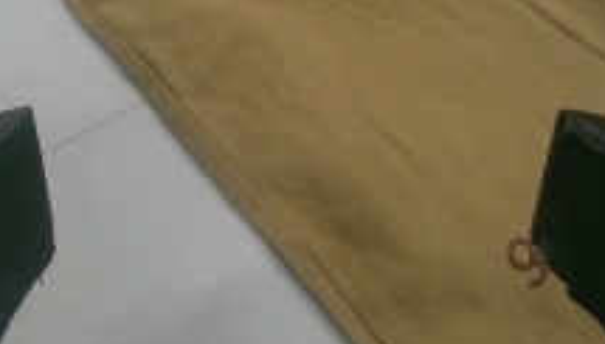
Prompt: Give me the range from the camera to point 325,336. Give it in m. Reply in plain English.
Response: The z-distance from the camera to point 325,336 is 0.15 metres.

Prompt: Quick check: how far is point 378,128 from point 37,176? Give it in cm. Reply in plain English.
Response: Point 378,128 and point 37,176 are 11 centimetres apart.

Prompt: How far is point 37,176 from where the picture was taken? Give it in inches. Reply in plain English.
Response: The camera is separated from point 37,176 by 4 inches.

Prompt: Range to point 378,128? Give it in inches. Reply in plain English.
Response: The camera is separated from point 378,128 by 7 inches.

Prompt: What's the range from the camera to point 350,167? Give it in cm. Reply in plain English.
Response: From the viewpoint of this photo, point 350,167 is 18 centimetres away.

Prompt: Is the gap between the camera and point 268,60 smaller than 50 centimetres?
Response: Yep.

